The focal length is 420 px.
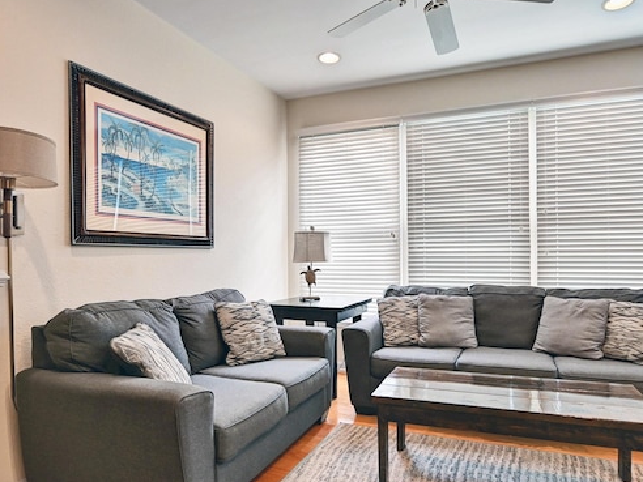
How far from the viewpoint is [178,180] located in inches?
119

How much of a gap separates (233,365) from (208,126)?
1.82m

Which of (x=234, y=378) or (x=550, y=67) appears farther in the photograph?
(x=550, y=67)

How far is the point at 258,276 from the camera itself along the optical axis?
3924 mm

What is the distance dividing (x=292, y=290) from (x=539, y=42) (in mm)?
3093

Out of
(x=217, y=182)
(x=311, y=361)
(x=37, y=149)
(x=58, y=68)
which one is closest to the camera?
(x=37, y=149)

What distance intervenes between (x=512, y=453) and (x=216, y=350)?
187cm

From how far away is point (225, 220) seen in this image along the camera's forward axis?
11.6 ft

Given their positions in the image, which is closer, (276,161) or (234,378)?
(234,378)

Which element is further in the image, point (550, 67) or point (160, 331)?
point (550, 67)

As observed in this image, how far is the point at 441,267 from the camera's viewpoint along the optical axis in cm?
381

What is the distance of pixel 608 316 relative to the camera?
2.70m

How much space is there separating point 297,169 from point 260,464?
2.99 meters

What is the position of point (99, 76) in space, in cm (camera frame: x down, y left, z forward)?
(-93, 125, 248)

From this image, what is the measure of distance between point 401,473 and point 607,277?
2.37 metres

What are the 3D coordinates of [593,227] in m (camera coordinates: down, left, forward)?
(-0.10, -2.21, 3.32)

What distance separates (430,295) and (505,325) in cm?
58

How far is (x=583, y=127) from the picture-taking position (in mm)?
3384

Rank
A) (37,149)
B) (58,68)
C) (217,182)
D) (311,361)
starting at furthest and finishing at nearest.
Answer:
1. (217,182)
2. (311,361)
3. (58,68)
4. (37,149)

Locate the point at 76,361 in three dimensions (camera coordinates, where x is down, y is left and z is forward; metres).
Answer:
(0.55, 1.11, 1.95)

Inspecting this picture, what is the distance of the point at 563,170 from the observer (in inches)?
135

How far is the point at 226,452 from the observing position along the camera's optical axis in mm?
1758

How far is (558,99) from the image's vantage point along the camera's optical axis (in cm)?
342
